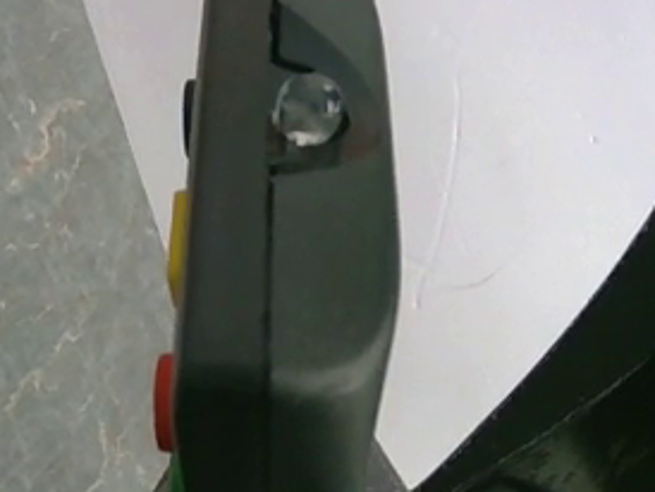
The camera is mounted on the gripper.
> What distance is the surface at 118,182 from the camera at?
73 cm.
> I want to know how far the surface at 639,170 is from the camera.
78 cm.
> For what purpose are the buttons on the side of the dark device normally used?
They are normally pressed to operate or select a function.
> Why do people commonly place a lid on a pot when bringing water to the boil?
A lid traps heat and steam, so the water boils more quickly.
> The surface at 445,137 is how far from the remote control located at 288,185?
74 cm.
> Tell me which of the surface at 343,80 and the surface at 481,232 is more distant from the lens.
The surface at 481,232.
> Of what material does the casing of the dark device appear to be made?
The casing appears to be made of plastic.
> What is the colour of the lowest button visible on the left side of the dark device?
The lowest visible button is red.
